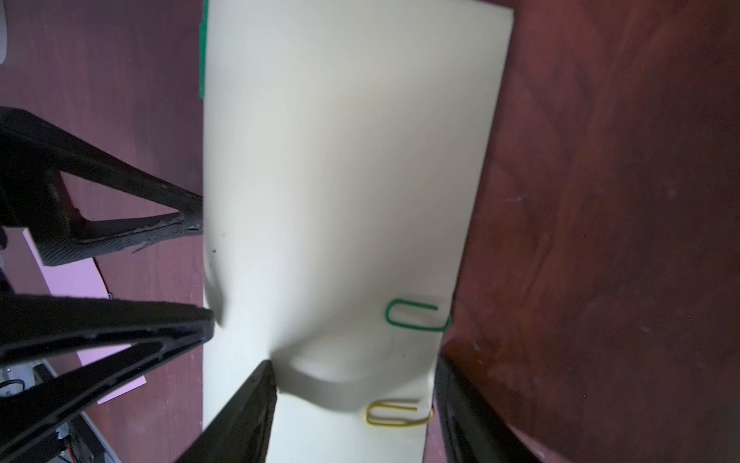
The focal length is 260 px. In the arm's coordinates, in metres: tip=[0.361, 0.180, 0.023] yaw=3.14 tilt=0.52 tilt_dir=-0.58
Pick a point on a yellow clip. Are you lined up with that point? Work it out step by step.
Yellow clip: at (400, 413)
Going straight down, the gripper lands at: (374, 350)
Gap right in the picture ≈ 0.013 m
Gap up in the picture ≈ -0.021 m
Picture right, in the arm's axes = (cos(yaw), sin(yaw)) = (cos(3.14), sin(3.14)) = (-1.000, 0.002)
Picture up, in the arm's axes = (-sin(yaw), cos(yaw)) = (-0.002, -1.000)
Move = gap right × picture right + gap up × picture up = 0.013 × (-1.000, 0.002) + (-0.021) × (-0.002, -1.000) = (-0.013, 0.021) m
New position = tip + move = (0.361, 0.180) + (-0.013, 0.021) = (0.348, 0.201) m
Length of the move = √((-0.013)² + 0.021²) = 0.025 m
Lined up (within 0.02 m)? 0.025 ≥ 0.02, so no
